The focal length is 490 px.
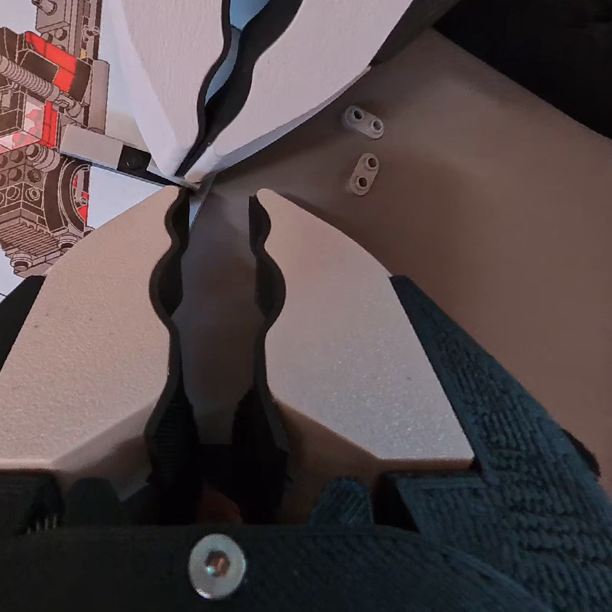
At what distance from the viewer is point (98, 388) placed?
0.232ft

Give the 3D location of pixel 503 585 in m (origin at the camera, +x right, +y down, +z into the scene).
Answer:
(0.018, 0.026, 0.057)

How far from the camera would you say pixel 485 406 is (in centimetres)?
7.8

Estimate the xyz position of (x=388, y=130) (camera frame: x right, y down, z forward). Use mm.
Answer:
(28, -64, 173)

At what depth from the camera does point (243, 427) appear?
14.9cm

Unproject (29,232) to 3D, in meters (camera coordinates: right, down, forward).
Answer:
(-0.076, -0.020, 0.119)

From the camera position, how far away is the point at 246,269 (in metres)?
0.150

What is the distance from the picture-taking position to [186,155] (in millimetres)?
114

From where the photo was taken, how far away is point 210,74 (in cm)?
9.6

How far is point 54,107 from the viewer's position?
0.393 feet

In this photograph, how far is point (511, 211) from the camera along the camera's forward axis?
0.200 meters

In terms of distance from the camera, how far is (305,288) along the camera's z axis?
0.093 m
